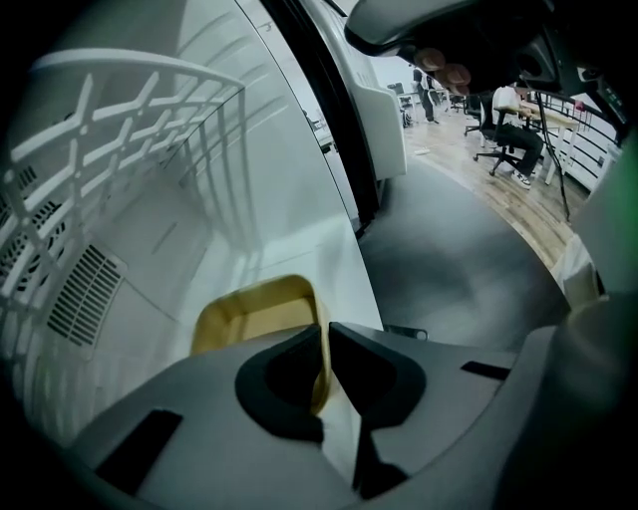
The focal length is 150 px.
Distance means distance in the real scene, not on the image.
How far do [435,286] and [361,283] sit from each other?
107 millimetres

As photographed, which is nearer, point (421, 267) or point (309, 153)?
point (309, 153)

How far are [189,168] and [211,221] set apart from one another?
86 millimetres

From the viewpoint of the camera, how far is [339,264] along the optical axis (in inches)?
7.36

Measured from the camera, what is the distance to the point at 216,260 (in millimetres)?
216

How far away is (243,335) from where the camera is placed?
0.493ft

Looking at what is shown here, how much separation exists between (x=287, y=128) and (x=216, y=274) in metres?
0.22

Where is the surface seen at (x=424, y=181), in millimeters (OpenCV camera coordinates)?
(246, -171, 295)

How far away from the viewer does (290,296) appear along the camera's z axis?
0.15 m

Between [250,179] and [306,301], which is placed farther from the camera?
[250,179]

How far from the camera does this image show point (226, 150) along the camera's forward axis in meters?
0.14

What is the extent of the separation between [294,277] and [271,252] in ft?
0.40

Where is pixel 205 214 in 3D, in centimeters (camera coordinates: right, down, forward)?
(-17.6, -6.0, 19.5)

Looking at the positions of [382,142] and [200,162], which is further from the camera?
[382,142]

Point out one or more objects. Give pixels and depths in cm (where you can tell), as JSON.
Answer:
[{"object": "wire shelf", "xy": [131, 130]}, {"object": "seated person", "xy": [508, 119]}, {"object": "yellow container", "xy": [254, 311], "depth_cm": 16.0}]

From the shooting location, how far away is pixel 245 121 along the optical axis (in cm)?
12.0

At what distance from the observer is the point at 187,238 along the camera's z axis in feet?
0.58

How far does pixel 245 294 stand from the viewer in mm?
152
